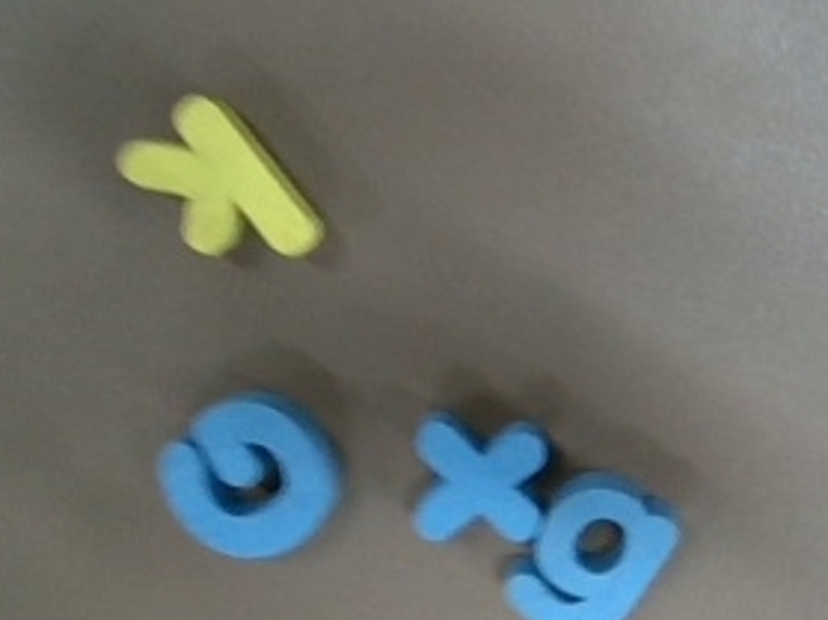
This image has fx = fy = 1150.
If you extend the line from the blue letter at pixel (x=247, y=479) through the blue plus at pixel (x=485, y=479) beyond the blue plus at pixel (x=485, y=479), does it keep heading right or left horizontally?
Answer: right
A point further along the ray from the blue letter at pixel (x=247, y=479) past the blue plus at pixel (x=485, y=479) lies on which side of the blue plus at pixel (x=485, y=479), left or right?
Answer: right
